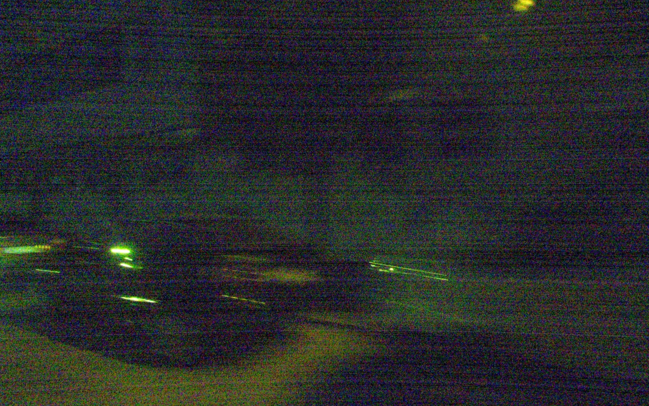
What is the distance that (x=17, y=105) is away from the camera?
1763cm

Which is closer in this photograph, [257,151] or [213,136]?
[257,151]

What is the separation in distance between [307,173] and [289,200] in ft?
7.14

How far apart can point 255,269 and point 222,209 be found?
782 cm

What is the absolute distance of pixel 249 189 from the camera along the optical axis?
1152 centimetres

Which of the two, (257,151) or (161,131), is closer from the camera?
(257,151)

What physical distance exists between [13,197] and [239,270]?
20632 mm

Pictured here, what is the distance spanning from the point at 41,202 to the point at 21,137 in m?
2.58

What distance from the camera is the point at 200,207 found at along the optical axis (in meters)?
12.6

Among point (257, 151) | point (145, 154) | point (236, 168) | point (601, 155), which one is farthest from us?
point (145, 154)

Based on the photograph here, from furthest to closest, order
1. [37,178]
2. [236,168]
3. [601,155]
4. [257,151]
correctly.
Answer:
[37,178] > [236,168] > [257,151] > [601,155]

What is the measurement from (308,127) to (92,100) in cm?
962

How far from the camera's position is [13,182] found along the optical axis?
1943 centimetres

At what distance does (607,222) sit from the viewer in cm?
200

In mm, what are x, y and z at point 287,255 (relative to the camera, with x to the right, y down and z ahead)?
(-404, 553, 4529)

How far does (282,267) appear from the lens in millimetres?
4138

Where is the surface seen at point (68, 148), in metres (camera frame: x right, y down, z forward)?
(-9.15, -1.89, 15.27)

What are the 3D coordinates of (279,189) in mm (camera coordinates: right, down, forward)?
(-1181, -344, 10932)

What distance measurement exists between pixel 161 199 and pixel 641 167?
44.4 feet

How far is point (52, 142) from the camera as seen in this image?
1555 cm

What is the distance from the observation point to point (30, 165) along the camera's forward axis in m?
18.8

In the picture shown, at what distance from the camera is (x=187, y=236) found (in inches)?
166

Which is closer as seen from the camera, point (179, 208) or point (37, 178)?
point (179, 208)
